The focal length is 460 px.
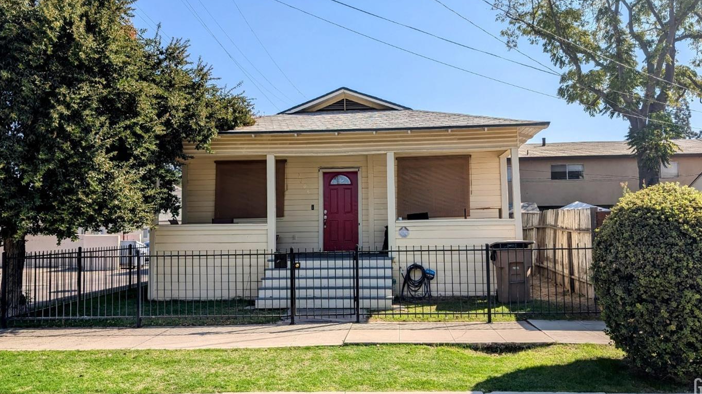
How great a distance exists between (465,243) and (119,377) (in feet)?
24.6

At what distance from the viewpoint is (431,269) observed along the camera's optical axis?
34.7ft

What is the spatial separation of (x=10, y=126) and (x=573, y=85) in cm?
2446

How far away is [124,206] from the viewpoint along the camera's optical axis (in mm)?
8320

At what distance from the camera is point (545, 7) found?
82.7 feet

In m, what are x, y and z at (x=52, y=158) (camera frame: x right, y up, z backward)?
(-4.89, 0.63, -7.57)

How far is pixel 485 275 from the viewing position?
10394 millimetres

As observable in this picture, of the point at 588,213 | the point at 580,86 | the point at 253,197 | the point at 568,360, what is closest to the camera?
the point at 568,360

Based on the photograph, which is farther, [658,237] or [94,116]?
[94,116]

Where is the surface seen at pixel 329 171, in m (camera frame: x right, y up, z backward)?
(-0.59, 0.70, -12.63)

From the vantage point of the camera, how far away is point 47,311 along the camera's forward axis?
9.91 meters

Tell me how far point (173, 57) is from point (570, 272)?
1052 centimetres

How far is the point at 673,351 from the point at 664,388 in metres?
0.45

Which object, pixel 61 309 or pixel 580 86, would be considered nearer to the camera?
pixel 61 309

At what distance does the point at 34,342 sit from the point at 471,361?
267 inches

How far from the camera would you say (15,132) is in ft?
25.4

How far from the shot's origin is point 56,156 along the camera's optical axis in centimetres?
753

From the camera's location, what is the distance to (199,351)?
6.52 m

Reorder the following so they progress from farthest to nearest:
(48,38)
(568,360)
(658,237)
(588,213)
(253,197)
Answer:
(253,197), (588,213), (48,38), (568,360), (658,237)

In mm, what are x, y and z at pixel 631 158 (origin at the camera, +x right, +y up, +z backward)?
(17059, 2341, -27902)

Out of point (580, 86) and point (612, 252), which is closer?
point (612, 252)

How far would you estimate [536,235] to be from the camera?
13917 millimetres

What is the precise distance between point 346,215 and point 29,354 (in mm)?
7632
